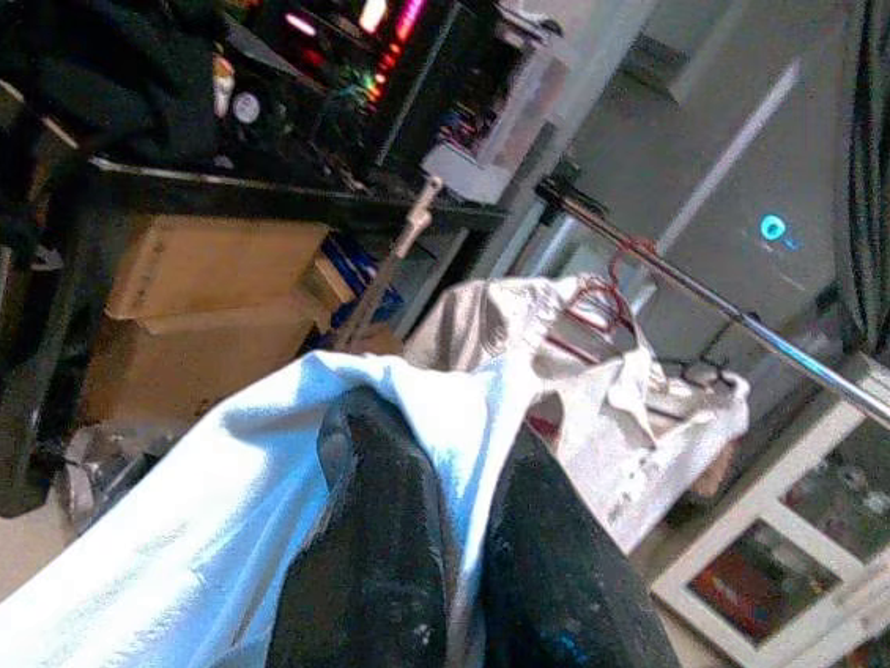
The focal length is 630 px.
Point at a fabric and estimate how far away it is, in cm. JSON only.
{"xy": [635, 434], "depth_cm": 82.0}
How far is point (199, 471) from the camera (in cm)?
11.6
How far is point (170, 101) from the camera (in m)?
0.88
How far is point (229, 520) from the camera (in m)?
0.11
